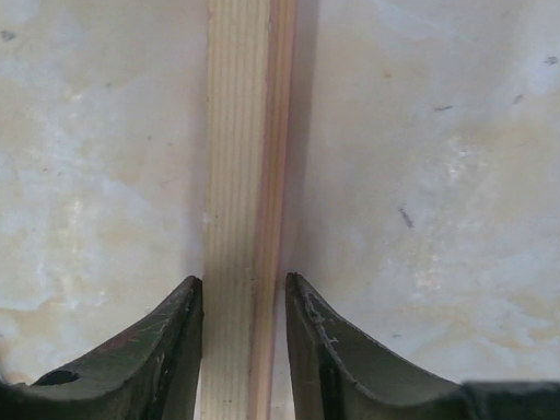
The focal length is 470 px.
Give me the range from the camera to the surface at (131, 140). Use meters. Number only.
0.14
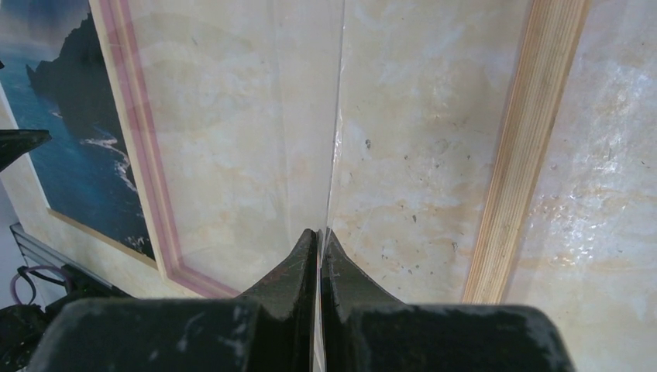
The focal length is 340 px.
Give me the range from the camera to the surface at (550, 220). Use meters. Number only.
0.18
